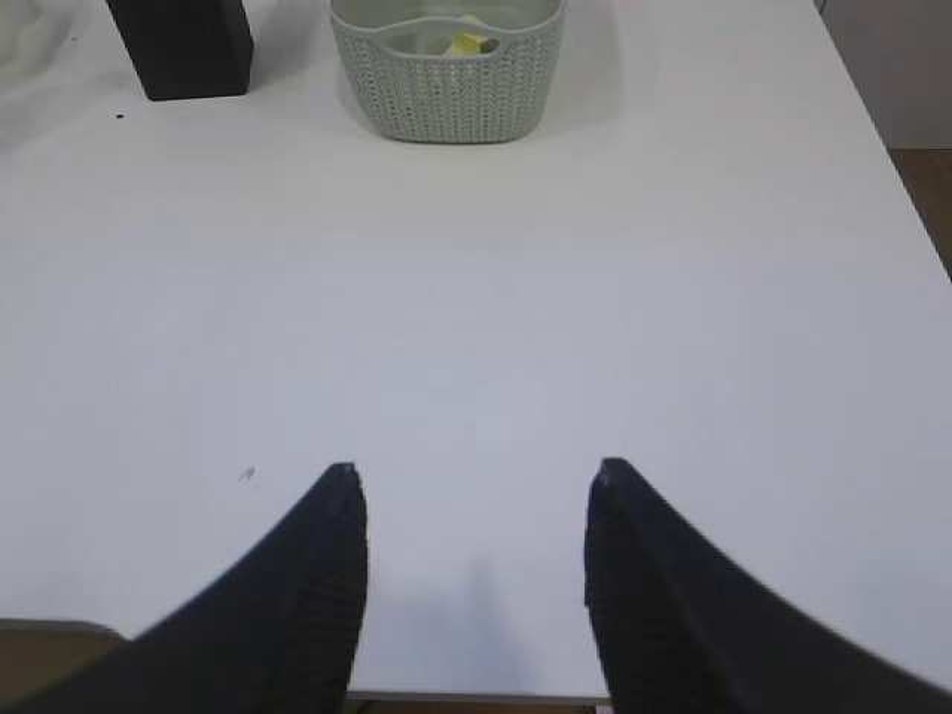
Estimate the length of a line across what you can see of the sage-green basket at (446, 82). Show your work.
Real size ~ 13.7 cm
Edge pixels: (345, 72), (554, 72)
Apparent size = 554 - 345 = 209 px
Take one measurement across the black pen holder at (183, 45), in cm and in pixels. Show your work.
Real size ~ 8.9 cm
Edge pixels: (128, 51), (253, 51)
Apparent size = 253 - 128 = 125 px
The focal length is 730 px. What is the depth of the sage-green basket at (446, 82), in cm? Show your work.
Depth = focal length * real size / apparent size = 730 * 13.7 / 209 = 47.9 cm
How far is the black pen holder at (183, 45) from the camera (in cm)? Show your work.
Depth = focal length * real size / apparent size = 730 * 8.9 / 125 = 52.0 cm
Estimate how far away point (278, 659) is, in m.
0.071
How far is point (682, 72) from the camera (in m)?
0.559
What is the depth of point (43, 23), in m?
0.623
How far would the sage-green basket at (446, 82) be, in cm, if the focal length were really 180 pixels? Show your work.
Depth = focal length * real size / apparent size = 180 * 13.7 / 209 = 11.8 cm
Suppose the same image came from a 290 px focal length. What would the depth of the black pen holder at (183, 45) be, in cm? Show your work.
Depth = focal length * real size / apparent size = 290 * 8.9 / 125 = 20.6 cm
